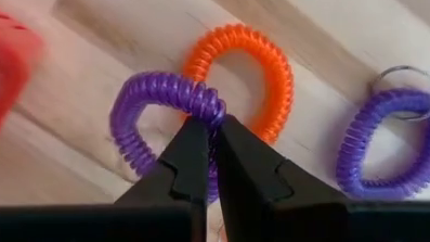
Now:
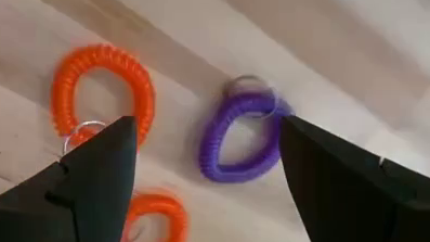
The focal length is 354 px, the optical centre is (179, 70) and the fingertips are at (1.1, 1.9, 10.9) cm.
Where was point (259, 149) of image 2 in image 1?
[407, 163]
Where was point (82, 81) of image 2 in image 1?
[212, 67]
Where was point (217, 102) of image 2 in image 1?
[360, 99]
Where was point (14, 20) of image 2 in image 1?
out of view
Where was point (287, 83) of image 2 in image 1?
out of view
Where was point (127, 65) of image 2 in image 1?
[262, 48]
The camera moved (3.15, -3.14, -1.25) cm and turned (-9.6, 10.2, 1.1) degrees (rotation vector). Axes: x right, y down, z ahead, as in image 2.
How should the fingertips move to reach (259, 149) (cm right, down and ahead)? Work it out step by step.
In image 1: (407, 163)
Lens distortion: small
Corrected for the turn = (407, 163) rotated by (9.6, -10.2, -1.1) degrees = (323, 93)
Disparity in x = 323 - 259 = 64 px
Pixels from centre = 323 - 179 = 144 px
Depth = (focal length * move right - pixels from centre * move ahead) / disparity = (354 * 3.15 - 144 * (-1.25)) / 64 = (1115.1 - (-180)) / 64 = 1295.1 / 64 = 20.2 cm
Right of the camera = (x - centre x) * depth / focal length = (259 - 179) * 20.2 / 354 = 4.6 cm
Down from the camera = (y - centre y) * depth / focal length = (149 - 70) * 20.2 / 354 = 4.5 cm
Offset = (right, down, depth) - fingertips = (4.6, 4.5, 20.2) - (1.1, 1.9, 10.9) = (3.5, 2.6, 9.3) cm
Between the fingers? no
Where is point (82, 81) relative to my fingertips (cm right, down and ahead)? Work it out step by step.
In image 1: (212, 67)
Lens distortion: small
Corrected for the turn = (212, 67) rotated by (9.6, -10.2, -1.1) degrees = (148, 7)
Disparity in y = 7 - 81 = -74 px
Pixels from centre = 7 - 70 = -63 px
Depth = (focal length * move down - pixels from centre * move ahead) / disparity = (354 * (-3.14) - (-63) * (-1.25)) / (-74) = (-1111.56 - 78.75) / (-74) = -1190.31 / (-74) = 16.1 cm
Right of the camera = (x - centre x) * depth / focal length = (82 - 179) * 16.1 / 354 = -4.4 cm
Down from the camera = (y - centre y) * depth / focal length = (81 - 70) * 16.1 / 354 = 0.5 cm
Offset = (right, down, depth) - fingertips = (-4.4, 0.5, 16.1) - (1.1, 1.9, 10.9) = (-5.5, -1.4, 5.2) cm
Between the fingers? no
